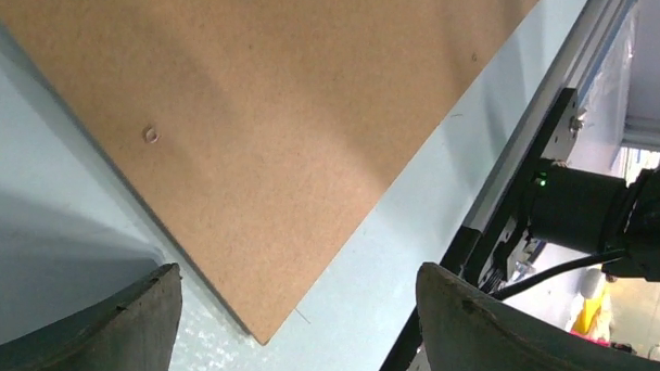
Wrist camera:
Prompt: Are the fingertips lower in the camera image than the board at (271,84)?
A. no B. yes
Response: B

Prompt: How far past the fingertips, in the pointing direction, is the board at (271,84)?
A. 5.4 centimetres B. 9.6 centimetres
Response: A

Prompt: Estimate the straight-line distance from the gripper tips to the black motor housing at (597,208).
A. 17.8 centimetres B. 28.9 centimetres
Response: B

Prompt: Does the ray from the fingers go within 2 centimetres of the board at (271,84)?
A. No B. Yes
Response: A

